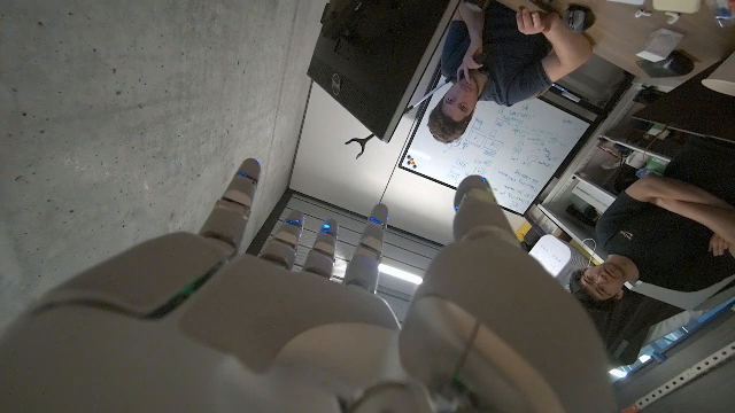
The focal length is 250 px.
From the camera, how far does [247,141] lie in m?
1.112

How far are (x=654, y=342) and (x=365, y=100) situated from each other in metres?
2.335

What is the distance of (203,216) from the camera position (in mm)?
933

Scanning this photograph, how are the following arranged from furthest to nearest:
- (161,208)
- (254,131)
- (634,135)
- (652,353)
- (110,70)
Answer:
(634,135)
(652,353)
(254,131)
(161,208)
(110,70)

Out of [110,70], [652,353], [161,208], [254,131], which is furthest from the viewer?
[652,353]

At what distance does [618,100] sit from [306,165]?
7.886ft

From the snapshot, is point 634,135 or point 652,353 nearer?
point 652,353

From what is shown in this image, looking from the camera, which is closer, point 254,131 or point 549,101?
point 254,131

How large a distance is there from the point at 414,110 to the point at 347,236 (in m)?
1.076

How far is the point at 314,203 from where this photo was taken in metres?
2.419

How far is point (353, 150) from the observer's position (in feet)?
7.439

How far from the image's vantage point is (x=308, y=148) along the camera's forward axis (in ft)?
7.475

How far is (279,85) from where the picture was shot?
1.304 meters

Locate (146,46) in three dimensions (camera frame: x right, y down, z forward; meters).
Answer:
(-0.405, -0.288, 0.477)

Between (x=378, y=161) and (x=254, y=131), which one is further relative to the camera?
(x=378, y=161)

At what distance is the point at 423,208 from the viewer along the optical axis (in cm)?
247.2

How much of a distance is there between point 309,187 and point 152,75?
76.40 inches

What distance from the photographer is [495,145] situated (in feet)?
6.283

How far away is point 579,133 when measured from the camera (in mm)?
1870

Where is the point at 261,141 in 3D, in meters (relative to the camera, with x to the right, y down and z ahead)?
(-0.517, -0.335, 1.297)

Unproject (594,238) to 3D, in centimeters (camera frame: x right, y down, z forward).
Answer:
(170.8, 17.3, 187.6)

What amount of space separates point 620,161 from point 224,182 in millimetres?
2577

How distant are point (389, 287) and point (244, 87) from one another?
148.1 centimetres
